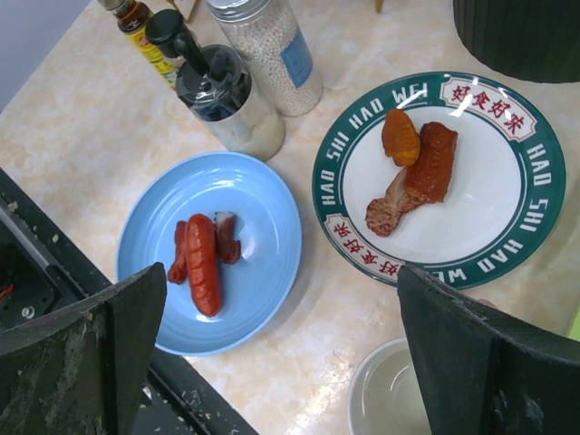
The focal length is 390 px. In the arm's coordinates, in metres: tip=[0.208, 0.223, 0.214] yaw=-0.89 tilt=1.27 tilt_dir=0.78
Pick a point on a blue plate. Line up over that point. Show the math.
Blue plate: pixel (219, 181)
Where the gripper would land: (360, 330)
Error right in the picture ≈ -0.135 m
Error up in the picture ≈ 0.154 m
Picture right, in the arm's axes = (cos(yaw), sin(yaw)) = (cos(-0.89), sin(-0.89)) = (0.629, -0.777)
Picture up, in the arm's axes = (-sin(yaw), cos(yaw)) = (0.777, 0.629)
Move = error right × picture right + error up × picture up = -0.135 × (0.629, -0.777) + 0.154 × (0.777, 0.629) = (0.035, 0.202) m
Goal = tip + move = (0.208, 0.223) + (0.035, 0.202) = (0.243, 0.425) m
Distance to move = √(0.035² + 0.202²) = 0.205 m
Lined up before moving (within 0.02 m)? 0.205 ≥ 0.02, so no
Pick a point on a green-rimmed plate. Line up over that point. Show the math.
Green-rimmed plate: pixel (470, 236)
Where the gripper would land: (360, 330)
Error right in the picture ≈ 0.095 m
Error up in the picture ≈ 0.070 m
Picture right, in the arm's axes = (cos(yaw), sin(yaw)) = (cos(-0.89), sin(-0.89)) = (0.629, -0.777)
Picture up, in the arm's axes = (-sin(yaw), cos(yaw)) = (0.777, 0.629)
Move = error right × picture right + error up × picture up = 0.095 × (0.629, -0.777) + 0.070 × (0.777, 0.629) = (0.114, -0.030) m
Goal = tip + move = (0.208, 0.223) + (0.114, -0.030) = (0.322, 0.193) m
Distance to move = √(0.114² + (-0.030)²) = 0.118 m
Lined up before moving (within 0.02 m)? 0.118 ≥ 0.02, so no
